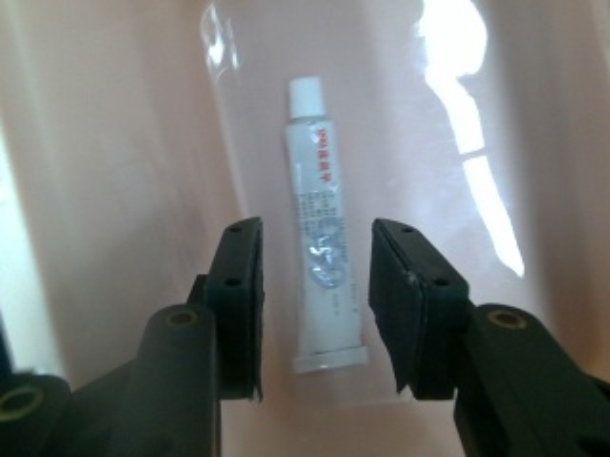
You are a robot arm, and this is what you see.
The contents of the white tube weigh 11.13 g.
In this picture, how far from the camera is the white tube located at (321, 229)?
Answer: 0.195 meters
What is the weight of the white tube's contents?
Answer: 11.13 g
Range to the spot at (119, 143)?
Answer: 0.087 meters
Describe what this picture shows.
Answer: A black two-jawed gripper is positioned around a small white tube with red lettering, which lies on a shiny pinkish surface.
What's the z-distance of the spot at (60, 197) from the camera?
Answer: 0.082 meters
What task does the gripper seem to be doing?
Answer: It seems to be lining up to pick up a small white tube.
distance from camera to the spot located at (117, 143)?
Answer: 0.086 meters
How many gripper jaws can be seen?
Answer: Two jaws
